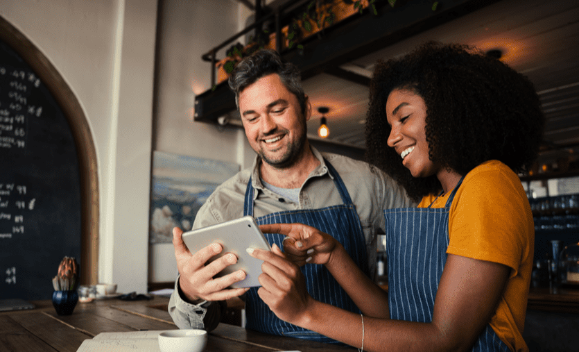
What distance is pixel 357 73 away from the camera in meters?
4.07

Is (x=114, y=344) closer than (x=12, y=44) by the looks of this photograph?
Yes

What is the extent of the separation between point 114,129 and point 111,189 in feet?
1.93

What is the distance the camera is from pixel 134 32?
173 inches

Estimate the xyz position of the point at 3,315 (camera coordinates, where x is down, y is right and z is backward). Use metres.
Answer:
(0.59, -1.22, -1.81)

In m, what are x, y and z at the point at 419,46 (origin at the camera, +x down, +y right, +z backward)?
(-0.43, 0.43, -1.40)

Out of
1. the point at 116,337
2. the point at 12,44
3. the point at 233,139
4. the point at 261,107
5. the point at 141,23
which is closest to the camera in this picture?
the point at 116,337

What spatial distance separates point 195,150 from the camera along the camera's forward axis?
488 cm

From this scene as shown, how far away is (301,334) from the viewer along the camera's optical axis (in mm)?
1340

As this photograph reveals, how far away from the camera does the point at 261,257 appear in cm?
95

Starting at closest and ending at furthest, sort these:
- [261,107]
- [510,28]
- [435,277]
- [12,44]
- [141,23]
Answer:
[435,277]
[261,107]
[510,28]
[12,44]
[141,23]

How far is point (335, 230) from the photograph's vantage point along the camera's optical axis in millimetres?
1545

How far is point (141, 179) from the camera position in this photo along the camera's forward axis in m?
4.24

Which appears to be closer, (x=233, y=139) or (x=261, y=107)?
(x=261, y=107)

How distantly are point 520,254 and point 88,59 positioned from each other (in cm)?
425

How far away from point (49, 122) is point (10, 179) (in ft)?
1.98

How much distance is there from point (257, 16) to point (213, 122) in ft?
4.53

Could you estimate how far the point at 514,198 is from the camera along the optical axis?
915 millimetres

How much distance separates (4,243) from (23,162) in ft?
2.25

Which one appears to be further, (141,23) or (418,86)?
(141,23)

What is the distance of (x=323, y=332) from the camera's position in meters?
0.97

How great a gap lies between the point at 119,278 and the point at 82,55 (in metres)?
2.14

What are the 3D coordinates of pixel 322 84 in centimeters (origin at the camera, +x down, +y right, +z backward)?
(-94, 34, -435)
